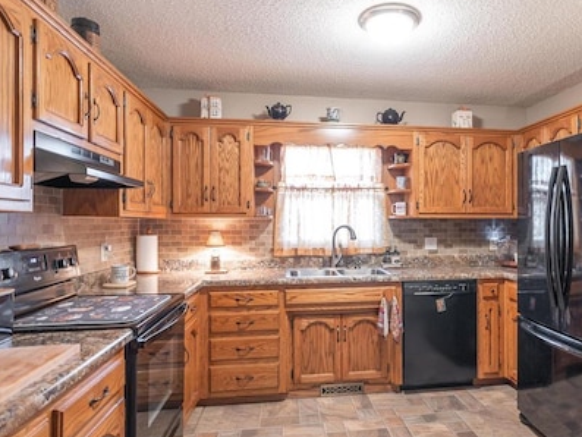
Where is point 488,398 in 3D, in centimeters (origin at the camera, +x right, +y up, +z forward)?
(150, -136, 274)

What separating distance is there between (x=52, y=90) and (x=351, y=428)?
7.73 feet

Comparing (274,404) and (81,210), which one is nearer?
(81,210)

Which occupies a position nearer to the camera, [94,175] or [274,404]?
[94,175]

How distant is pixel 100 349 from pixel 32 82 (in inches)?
39.8

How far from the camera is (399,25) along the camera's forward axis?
7.07 feet

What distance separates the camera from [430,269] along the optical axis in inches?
134

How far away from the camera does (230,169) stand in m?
3.31

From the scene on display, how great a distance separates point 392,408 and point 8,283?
232 cm

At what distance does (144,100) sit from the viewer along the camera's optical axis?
112 inches

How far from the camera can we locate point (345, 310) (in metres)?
2.96

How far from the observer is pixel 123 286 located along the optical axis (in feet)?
8.75

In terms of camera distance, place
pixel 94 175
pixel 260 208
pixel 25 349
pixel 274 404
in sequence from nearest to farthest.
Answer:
pixel 25 349 → pixel 94 175 → pixel 274 404 → pixel 260 208

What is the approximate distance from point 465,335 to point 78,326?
2573 millimetres

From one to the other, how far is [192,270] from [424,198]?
2.09 meters

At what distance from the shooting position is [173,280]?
2.95m

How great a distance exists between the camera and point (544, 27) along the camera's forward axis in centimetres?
218

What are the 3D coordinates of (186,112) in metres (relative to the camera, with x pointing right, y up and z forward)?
(-0.86, 0.90, 3.63)

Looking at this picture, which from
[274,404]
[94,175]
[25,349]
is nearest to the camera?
[25,349]

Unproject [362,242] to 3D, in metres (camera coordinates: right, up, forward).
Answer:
(0.68, -0.23, 3.56)

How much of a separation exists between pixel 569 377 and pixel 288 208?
2432mm

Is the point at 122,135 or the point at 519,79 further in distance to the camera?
the point at 519,79

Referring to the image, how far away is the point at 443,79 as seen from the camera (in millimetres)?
3066
